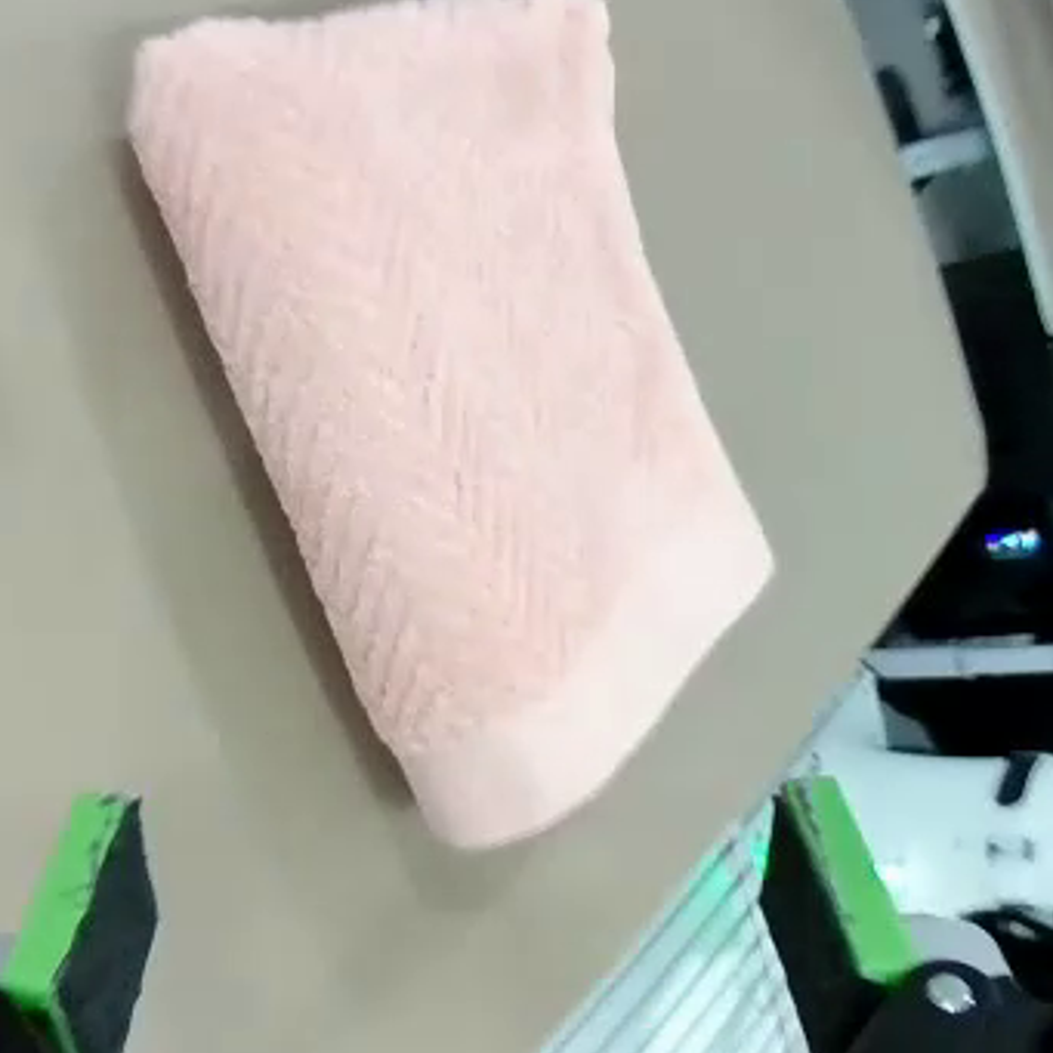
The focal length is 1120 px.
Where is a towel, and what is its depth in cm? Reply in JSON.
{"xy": [449, 381], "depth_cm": 34.1}
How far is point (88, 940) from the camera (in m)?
0.114
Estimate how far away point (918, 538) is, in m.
0.710
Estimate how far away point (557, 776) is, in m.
0.340
